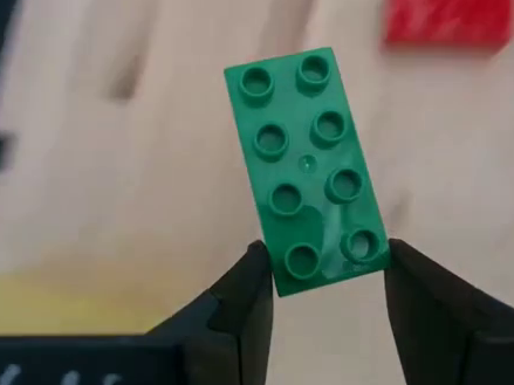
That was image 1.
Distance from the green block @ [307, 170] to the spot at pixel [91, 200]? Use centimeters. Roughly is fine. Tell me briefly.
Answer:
Around 18 centimetres, point to point.
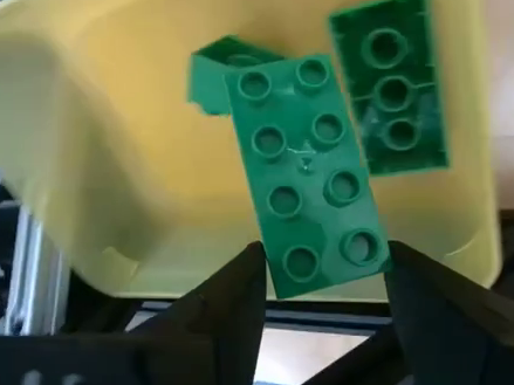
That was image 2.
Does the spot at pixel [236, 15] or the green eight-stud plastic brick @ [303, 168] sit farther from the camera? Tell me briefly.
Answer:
The spot at pixel [236, 15], I'd say.
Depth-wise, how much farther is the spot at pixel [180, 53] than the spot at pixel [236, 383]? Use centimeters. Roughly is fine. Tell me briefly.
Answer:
11 centimetres, approximately.
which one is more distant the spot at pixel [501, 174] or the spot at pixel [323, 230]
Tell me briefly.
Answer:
the spot at pixel [501, 174]
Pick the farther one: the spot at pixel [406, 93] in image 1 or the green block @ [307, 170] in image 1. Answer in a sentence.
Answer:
I think the spot at pixel [406, 93] in image 1.
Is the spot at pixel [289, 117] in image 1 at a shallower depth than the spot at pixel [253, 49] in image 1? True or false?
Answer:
True
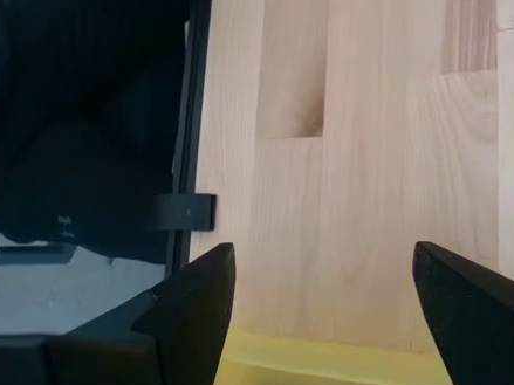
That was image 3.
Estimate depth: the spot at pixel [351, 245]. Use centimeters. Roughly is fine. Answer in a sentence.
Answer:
The camera is 21 centimetres from the spot at pixel [351, 245].
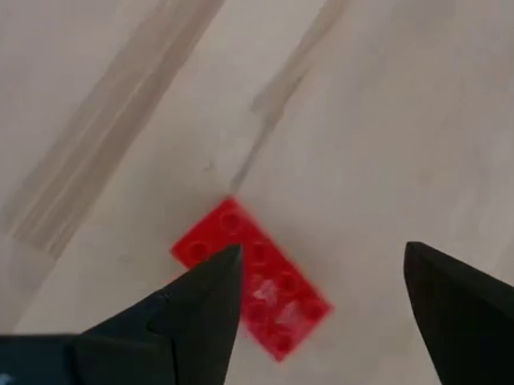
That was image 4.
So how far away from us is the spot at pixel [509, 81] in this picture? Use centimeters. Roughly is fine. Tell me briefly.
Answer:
Roughly 20 centimetres from the viewpoint.
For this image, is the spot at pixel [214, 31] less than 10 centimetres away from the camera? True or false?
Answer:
False
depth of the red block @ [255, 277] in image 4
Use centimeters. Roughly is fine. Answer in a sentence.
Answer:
It's 15 centimetres away.
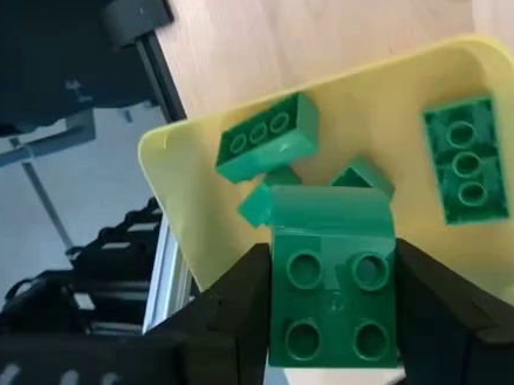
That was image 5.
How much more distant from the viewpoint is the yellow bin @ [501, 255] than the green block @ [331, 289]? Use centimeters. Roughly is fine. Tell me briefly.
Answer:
12 centimetres more distance.
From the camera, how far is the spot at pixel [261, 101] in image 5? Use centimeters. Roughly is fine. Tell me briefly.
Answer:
Somewhere near 24 centimetres.
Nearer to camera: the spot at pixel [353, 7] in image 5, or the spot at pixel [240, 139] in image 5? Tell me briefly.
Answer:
Closer: the spot at pixel [353, 7] in image 5
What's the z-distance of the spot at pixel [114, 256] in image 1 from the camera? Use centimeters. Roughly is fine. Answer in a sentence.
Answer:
Its depth is about 23 centimetres.
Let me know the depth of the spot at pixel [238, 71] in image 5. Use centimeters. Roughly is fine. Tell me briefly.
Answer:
About 24 centimetres.
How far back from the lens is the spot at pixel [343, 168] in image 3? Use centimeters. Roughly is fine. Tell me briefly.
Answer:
Somewhere near 22 centimetres.
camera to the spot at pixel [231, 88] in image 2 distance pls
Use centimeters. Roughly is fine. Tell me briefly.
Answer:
Somewhere near 11 centimetres.
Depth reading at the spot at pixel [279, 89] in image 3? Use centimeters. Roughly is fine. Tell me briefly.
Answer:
Close to 25 centimetres.
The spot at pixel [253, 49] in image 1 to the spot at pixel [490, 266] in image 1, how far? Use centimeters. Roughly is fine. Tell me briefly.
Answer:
18 centimetres or so.
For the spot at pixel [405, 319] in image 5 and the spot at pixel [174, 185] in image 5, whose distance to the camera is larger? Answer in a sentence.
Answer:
That would be the spot at pixel [174, 185] in image 5.
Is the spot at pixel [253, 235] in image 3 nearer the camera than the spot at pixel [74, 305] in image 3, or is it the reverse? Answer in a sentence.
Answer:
The spot at pixel [253, 235] in image 3 is closest.
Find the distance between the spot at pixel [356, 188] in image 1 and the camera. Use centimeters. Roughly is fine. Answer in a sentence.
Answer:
The camera is 10 centimetres from the spot at pixel [356, 188] in image 1.
